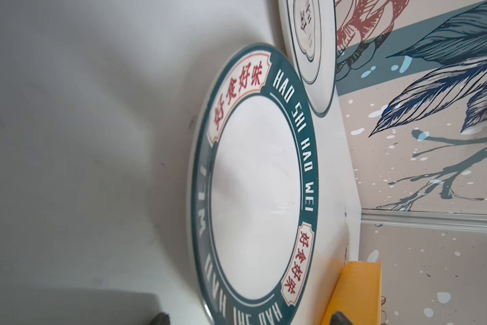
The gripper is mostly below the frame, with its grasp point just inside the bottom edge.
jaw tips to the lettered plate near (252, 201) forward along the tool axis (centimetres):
6.8
